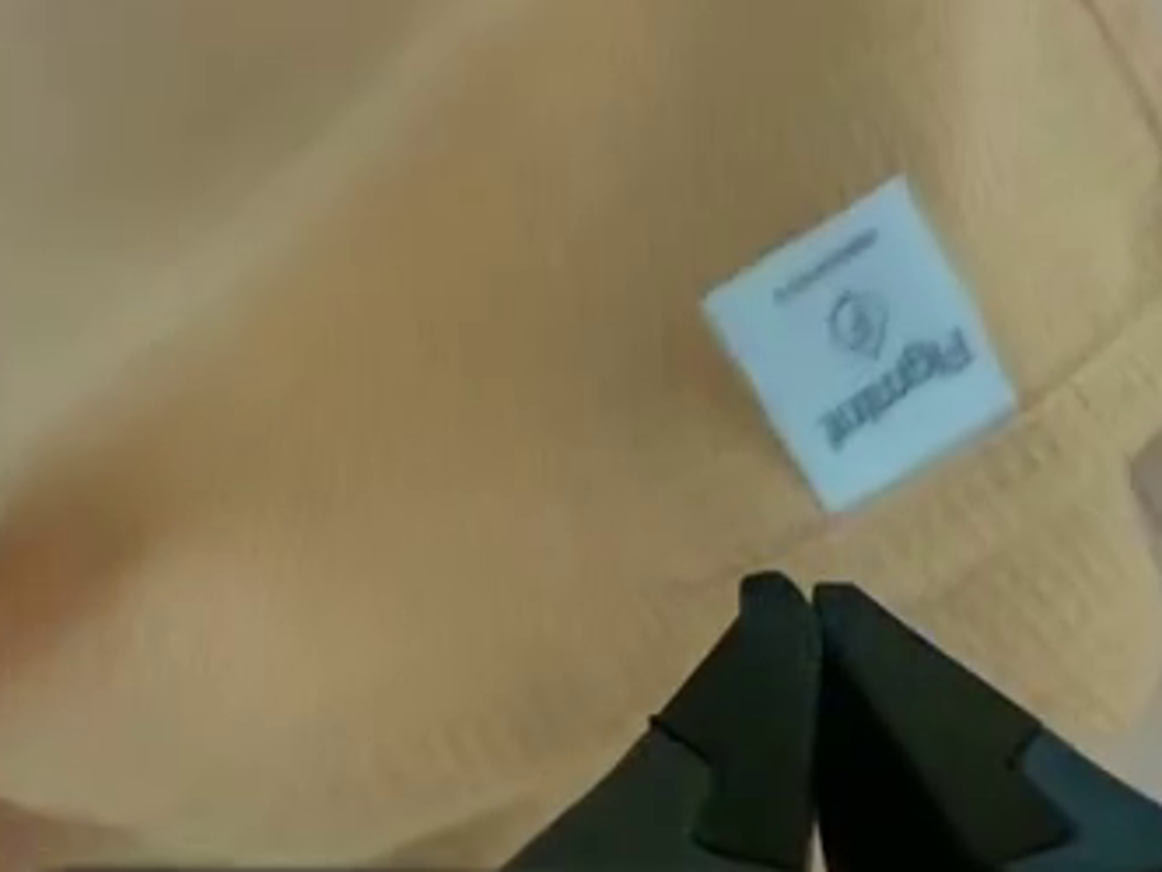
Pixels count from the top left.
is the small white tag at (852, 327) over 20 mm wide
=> Yes
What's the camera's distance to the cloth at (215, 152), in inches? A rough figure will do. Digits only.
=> 6
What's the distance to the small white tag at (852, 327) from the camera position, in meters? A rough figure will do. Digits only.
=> 0.15
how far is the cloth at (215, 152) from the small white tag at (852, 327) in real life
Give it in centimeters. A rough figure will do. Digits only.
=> 9
